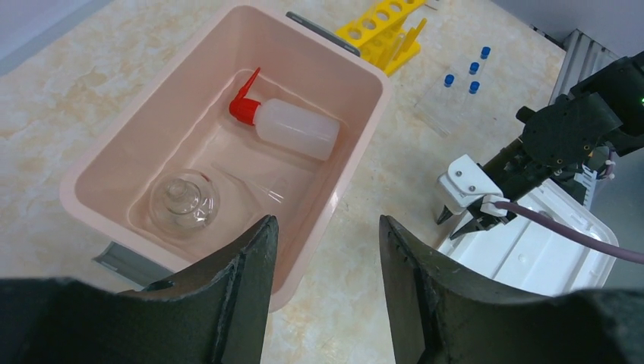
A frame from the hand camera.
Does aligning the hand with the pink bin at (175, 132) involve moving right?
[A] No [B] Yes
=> [A]
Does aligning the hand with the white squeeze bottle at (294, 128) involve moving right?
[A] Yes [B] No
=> [B]
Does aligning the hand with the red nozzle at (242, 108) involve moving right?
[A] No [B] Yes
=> [A]
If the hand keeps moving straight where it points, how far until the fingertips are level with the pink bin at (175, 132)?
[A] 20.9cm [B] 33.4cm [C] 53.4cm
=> [A]
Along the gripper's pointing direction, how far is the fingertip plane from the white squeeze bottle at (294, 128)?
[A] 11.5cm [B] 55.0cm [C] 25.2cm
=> [C]
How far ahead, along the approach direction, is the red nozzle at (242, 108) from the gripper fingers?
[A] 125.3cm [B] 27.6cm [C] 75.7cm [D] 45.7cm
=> [B]
